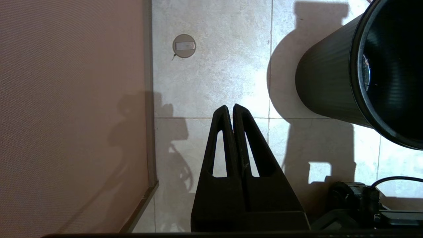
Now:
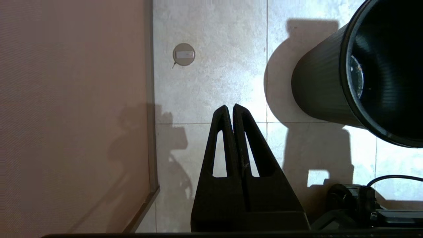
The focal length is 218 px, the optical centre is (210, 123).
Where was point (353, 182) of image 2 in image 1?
[355, 180]
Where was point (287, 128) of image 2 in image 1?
[289, 124]
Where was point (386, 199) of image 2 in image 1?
[386, 196]
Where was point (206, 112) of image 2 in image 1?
[207, 106]
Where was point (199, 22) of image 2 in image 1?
[200, 12]
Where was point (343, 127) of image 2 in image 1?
[347, 124]
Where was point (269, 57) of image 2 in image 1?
[273, 50]
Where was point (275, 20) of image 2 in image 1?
[280, 11]
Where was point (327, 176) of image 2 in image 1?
[328, 173]
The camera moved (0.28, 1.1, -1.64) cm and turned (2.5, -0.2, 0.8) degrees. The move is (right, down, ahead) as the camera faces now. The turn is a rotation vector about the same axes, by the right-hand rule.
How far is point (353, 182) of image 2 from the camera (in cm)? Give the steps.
Match in image 1: (355, 180)
Lens distortion: small
Corrected for the turn = (355, 180) rotated by (-2.5, 0.2, -0.8) degrees = (359, 188)
Parallax in x = 359 - 353 = 6 px, too small to triangulate
Depth by eye ≈ 61.3 cm
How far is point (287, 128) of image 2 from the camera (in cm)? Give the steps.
Match in image 1: (289, 124)
Lens distortion: small
Corrected for the turn = (289, 124) rotated by (-2.5, 0.2, -0.8) degrees = (290, 132)
Parallax in y = 132 - 128 = 4 px, too small to triangulate
Depth by eye ≈ 59.9 cm
